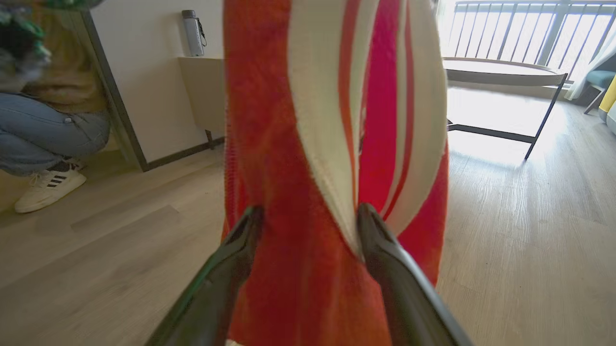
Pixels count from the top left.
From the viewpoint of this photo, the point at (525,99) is 2.218 metres away.
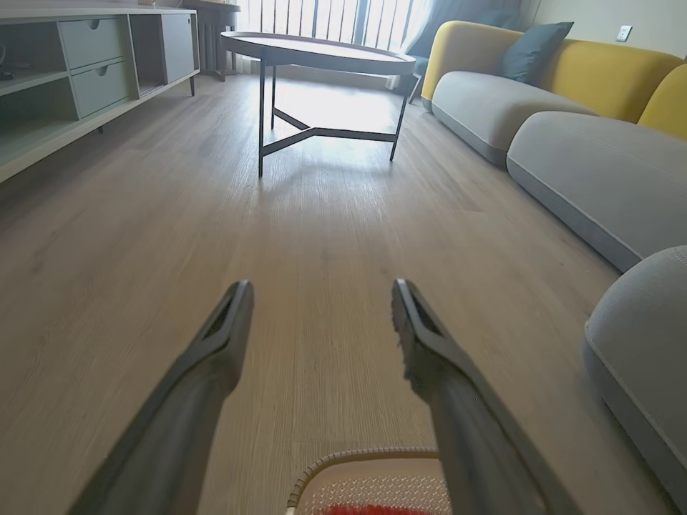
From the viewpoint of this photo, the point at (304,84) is 2.932 metres away.
